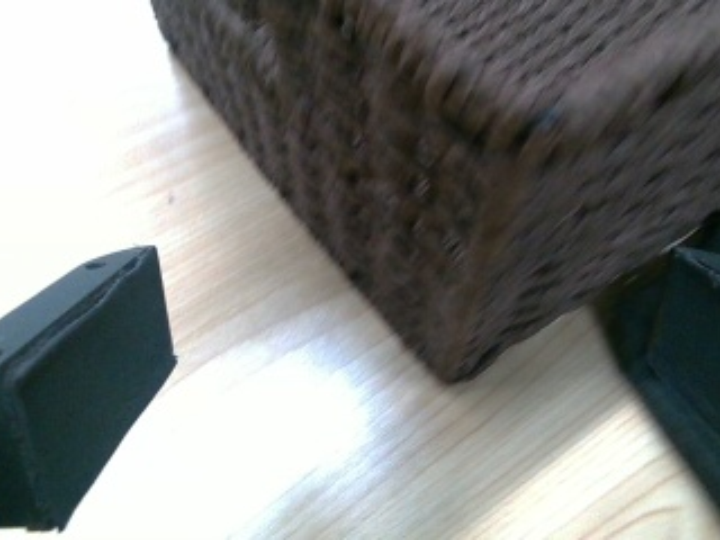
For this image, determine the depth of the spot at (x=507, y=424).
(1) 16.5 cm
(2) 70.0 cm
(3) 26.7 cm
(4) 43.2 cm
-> (1)
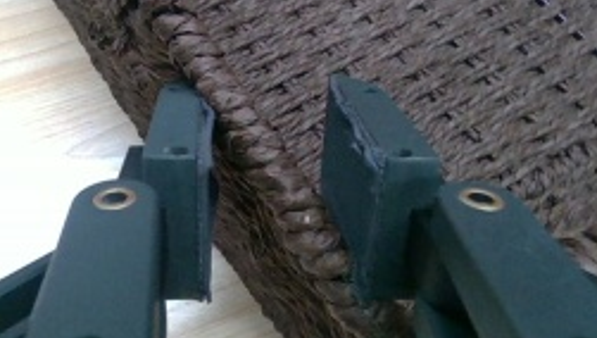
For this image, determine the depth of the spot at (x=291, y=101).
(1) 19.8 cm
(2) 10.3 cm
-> (1)
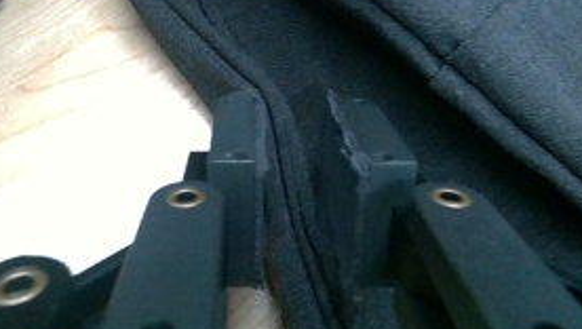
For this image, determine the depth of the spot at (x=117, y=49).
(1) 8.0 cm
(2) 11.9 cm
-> (2)
